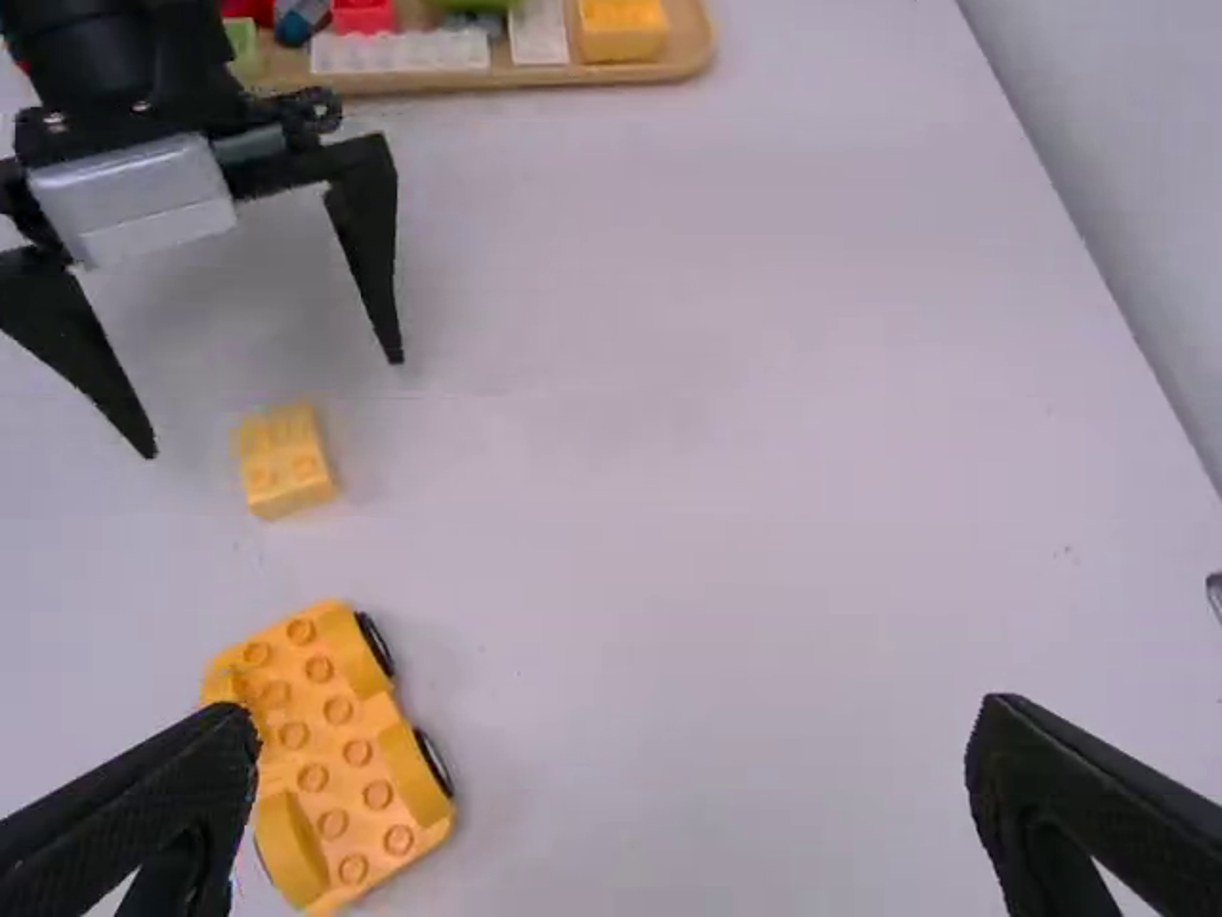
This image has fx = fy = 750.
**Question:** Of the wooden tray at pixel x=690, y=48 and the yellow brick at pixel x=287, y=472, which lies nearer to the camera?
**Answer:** The yellow brick, by the look of it.

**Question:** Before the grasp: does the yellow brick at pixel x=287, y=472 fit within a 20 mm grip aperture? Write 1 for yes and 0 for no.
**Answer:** 0

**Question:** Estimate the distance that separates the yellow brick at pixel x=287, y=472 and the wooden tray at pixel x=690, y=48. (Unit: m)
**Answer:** Just about 0.341 m.

